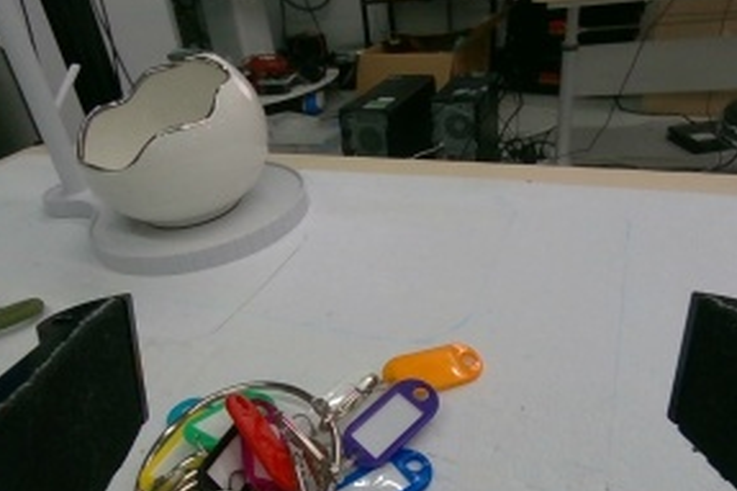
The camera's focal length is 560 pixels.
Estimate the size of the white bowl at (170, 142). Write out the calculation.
Real span ≈ 12.4 cm
Opposite edges: (104, 202), (253, 92)
Apparent span = sqrt((253 - 104)^2 + (202 - 92)^2) = 185 px
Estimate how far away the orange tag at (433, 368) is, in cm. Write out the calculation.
Real span ≈ 4.6 cm
Opposite edges: (386, 380), (481, 358)
Apparent span = sqrt((481 - 386)^2 + (380 - 358)^2) = 98 px
Distance from the camera = focal length * real span / apparent span = 560 * 4.6 / 98 = 26.3 cm
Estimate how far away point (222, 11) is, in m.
2.726
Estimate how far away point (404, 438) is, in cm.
22.3
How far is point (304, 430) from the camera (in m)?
0.241
